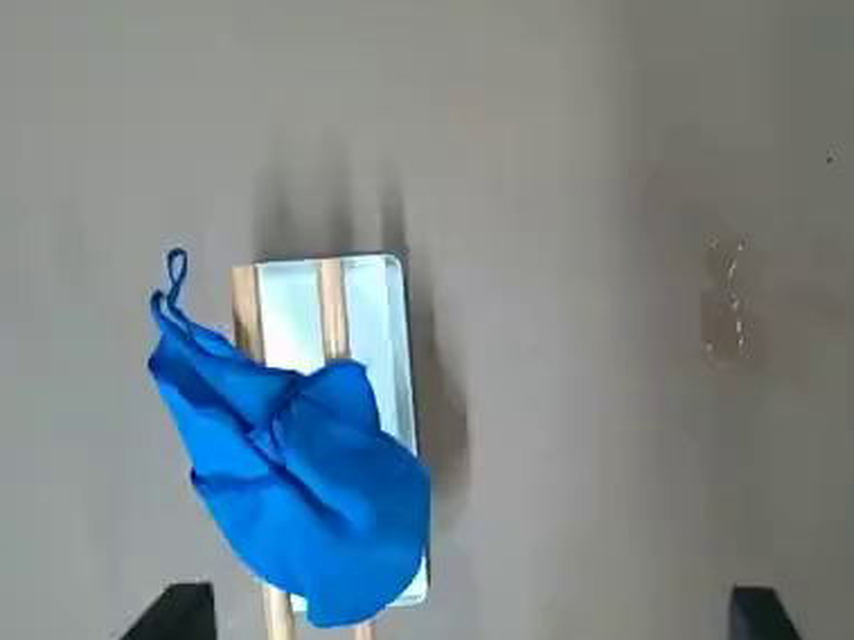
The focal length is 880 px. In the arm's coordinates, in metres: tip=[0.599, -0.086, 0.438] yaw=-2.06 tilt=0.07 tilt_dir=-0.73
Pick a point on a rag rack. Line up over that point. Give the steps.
Rag rack: at (366, 291)
Going straight down, the gripper lands at: (511, 356)
Gap right in the picture ≈ -0.097 m
Gap up in the picture ≈ 0.044 m
Picture right, in the arm's axes = (cos(yaw), sin(yaw)) = (cos(-2.06), sin(-2.06)) = (-0.470, -0.883)
Picture up, in the arm's axes = (-sin(yaw), cos(yaw)) = (0.883, -0.470)
Move = gap right · picture right + gap up · picture up = -0.097 · (-0.470, -0.883) + 0.044 · (0.883, -0.470) = (0.084, 0.065) m
Goal = tip + move = (0.599, -0.086) + (0.084, 0.065) = (0.683, -0.021) m
Distance to move = √(0.084² + 0.065²) = 0.106 m
Already lined up (within 0.02 m)? 0.106 ≥ 0.02, so no
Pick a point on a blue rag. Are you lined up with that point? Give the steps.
Blue rag: at (298, 476)
Going straight down, the gripper lands at: (511, 356)
Gap right in the picture ≈ -0.105 m
Gap up in the picture ≈ -0.045 m
Picture right, in the arm's axes = (cos(yaw), sin(yaw)) = (cos(-2.06), sin(-2.06)) = (-0.470, -0.883)
Picture up, in the arm's axes = (-sin(yaw), cos(yaw)) = (0.883, -0.470)
Move = gap right · picture right + gap up · picture up = -0.105 · (-0.470, -0.883) + (-0.045) · (0.883, -0.470) = (0.010, 0.114) m
Goal = tip + move = (0.599, -0.086) + (0.010, 0.114) = (0.609, 0.028) m
Distance to move = √(0.010² + 0.114²) = 0.114 m
Lined up (within 0.02 m)? 0.114 ≥ 0.02, so no
